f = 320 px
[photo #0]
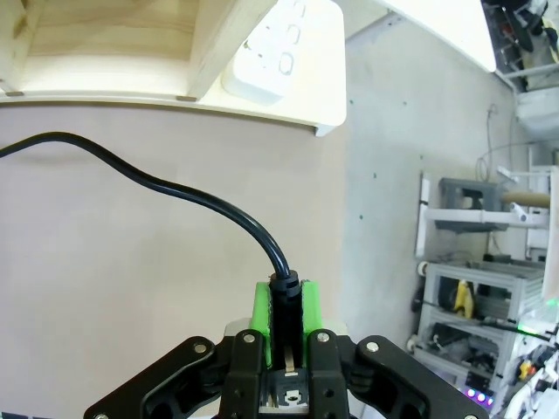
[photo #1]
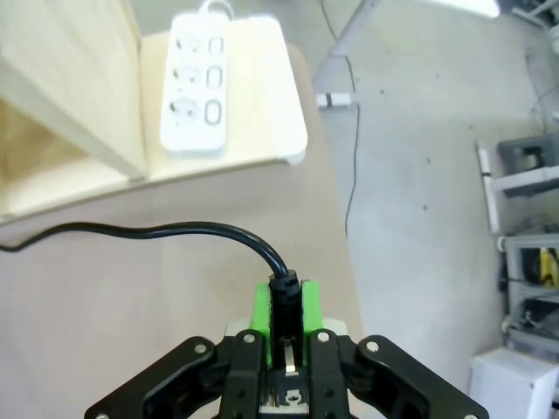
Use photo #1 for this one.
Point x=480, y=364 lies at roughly 4.5 feet from the camera.
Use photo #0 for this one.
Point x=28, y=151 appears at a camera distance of 0.9 feet.
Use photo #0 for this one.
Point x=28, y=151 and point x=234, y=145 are 0.8 feet apart.
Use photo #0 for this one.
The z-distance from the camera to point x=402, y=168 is 5.7 feet.
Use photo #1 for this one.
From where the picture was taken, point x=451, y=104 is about 5.0 feet away.
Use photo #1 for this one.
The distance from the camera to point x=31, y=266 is 1.1 feet.
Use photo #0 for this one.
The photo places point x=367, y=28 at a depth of 2.6 feet.
